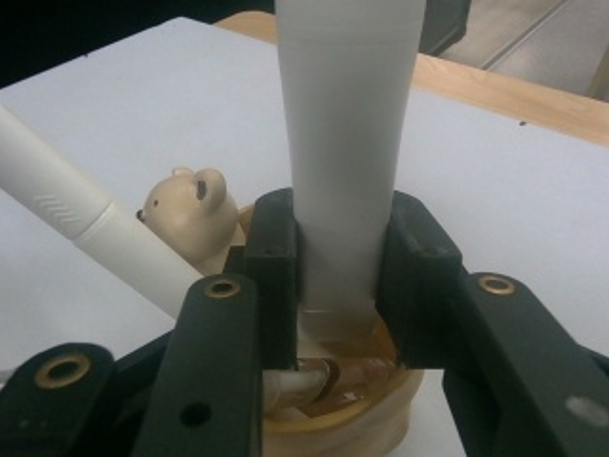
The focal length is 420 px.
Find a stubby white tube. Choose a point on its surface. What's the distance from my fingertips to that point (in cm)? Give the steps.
Where the fingertips would meet: at (338, 252), depth ≈ 11.2 cm
Stubby white tube: at (16, 158), depth ≈ 7.6 cm
Ahead = object depth − fingertip depth = 7.6 − 11.2 = -3.6 cm
Right of the fingertips ≈ -6.3 cm
Down from the fingertips ≈ -1.9 cm
Straight-line distance = √(ahead² + right² + down²) = √((-3.6)² + (-6.3)² + (-1.9)²) = 7.5 cm
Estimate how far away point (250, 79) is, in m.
0.369
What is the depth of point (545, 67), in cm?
175.9
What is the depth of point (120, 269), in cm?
9.2
